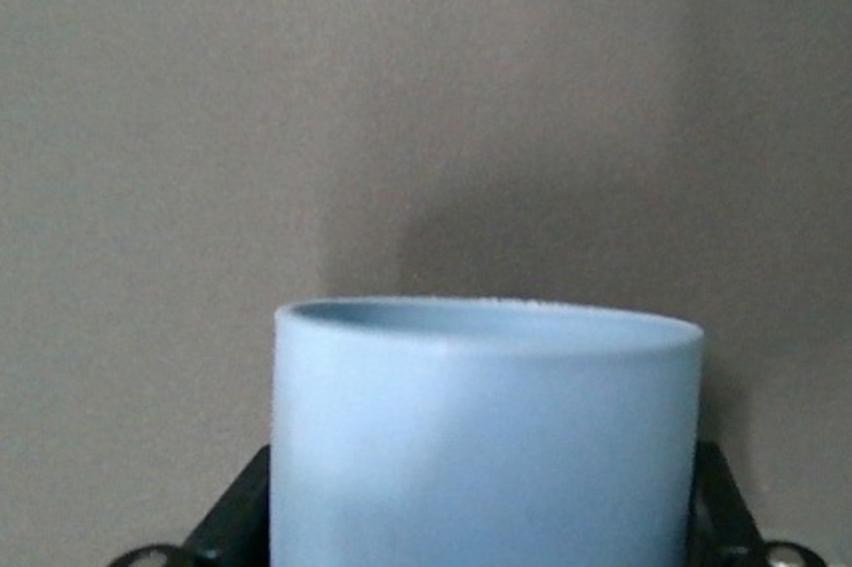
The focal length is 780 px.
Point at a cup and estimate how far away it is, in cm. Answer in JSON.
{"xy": [482, 471], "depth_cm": 11.2}
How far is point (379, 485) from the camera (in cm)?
11.4
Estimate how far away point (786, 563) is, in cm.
10.8
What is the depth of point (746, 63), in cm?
17.7
